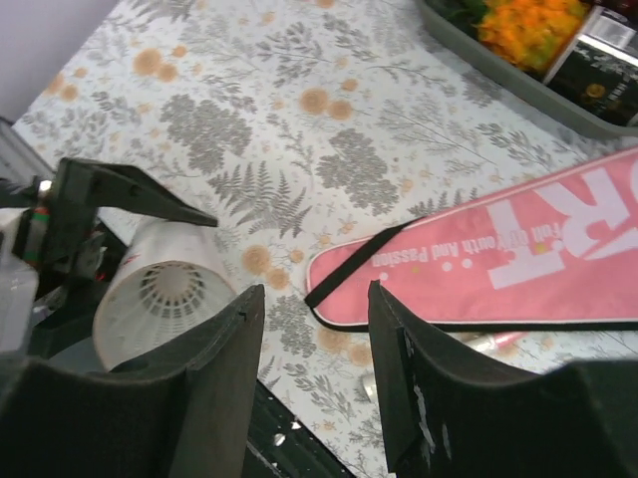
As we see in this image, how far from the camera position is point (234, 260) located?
542 millimetres

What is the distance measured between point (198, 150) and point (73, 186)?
15.01 inches

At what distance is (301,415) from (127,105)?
52.7 centimetres

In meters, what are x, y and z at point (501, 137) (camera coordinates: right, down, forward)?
(0.237, -0.137, 0.505)

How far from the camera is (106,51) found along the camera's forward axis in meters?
0.625

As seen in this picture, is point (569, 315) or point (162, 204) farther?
point (569, 315)

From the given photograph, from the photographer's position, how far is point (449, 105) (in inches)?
20.54

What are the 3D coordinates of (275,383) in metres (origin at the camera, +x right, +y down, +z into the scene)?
(-0.057, 0.184, 0.511)

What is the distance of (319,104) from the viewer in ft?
1.812

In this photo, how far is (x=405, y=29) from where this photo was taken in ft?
1.792

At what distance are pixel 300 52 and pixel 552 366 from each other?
1.752 ft

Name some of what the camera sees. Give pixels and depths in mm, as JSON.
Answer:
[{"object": "bag", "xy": [497, 269], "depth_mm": 468}]

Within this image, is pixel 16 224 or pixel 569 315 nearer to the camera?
pixel 16 224

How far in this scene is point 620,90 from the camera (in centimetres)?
40.8

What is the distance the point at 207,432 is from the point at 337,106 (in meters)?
0.527

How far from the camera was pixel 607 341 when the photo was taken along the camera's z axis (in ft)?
1.489

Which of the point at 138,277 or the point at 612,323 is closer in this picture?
the point at 138,277

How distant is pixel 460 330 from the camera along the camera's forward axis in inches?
18.26
